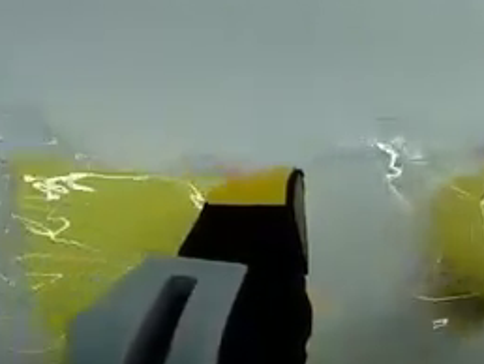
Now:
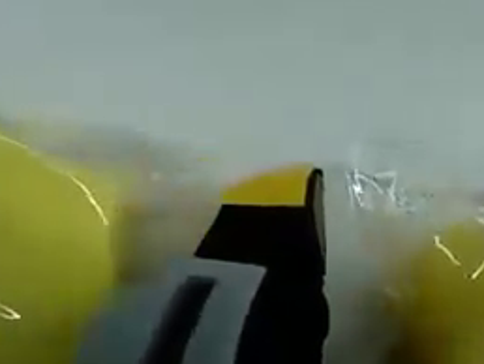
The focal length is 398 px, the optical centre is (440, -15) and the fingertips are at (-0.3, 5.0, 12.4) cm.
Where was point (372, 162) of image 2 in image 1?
[388, 135]
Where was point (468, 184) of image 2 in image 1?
[476, 141]
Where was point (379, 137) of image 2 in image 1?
[385, 115]
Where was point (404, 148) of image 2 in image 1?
[406, 119]
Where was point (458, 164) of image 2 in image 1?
[459, 125]
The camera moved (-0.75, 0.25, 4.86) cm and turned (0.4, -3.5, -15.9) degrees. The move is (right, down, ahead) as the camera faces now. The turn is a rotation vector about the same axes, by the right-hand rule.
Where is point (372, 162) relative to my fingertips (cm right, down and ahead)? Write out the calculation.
Match in image 1: (388, 135)
Lens distortion: too large to triangulate
Depth by eye ≈ 14.3 cm
Right of the camera ≈ -2.7 cm
Down from the camera ≈ 6.9 cm
From the fingertips = (right, down, depth) - fingertips = (-2.7, 6.9, 14.3) - (-0.3, 5.0, 12.4) = (-2.4, 1.9, 1.9) cm
Between the fingers? no
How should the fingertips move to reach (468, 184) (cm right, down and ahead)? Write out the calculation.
Match in image 1: (476, 141)
Lens distortion: too large to triangulate
Depth by eye ≈ 17.3 cm
Right of the camera ≈ 1.3 cm
Down from the camera ≈ 9.6 cm
From the fingertips = (right, down, depth) - fingertips = (1.3, 9.6, 17.3) - (-0.3, 5.0, 12.4) = (1.6, 4.6, 4.9) cm
Between the fingers? no
